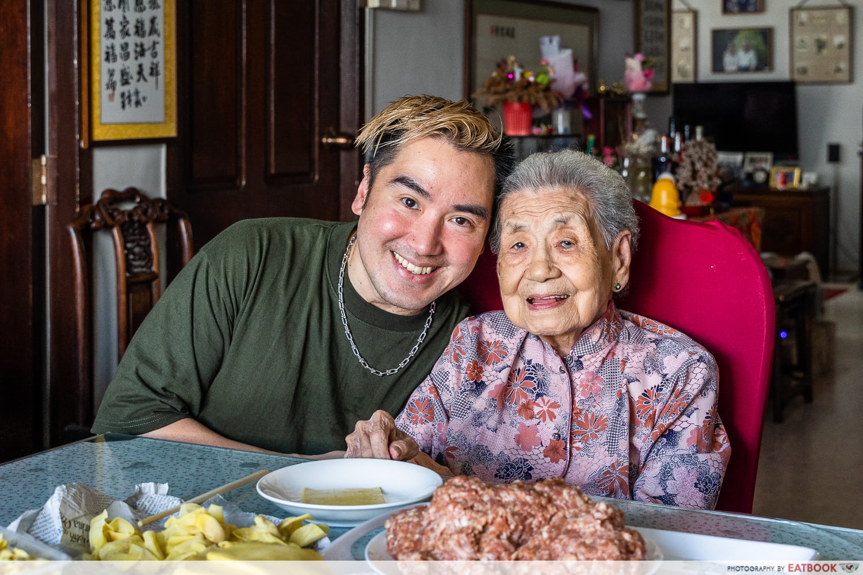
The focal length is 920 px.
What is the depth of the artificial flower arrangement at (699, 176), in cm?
386.1
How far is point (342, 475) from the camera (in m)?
1.168
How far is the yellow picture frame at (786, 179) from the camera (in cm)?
834.4
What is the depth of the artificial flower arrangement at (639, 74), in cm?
441.4
